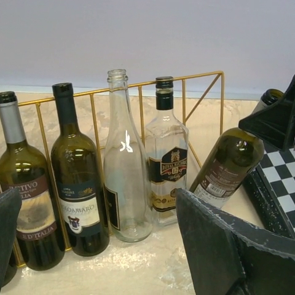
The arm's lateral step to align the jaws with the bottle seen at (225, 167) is 0.194 m to the right.
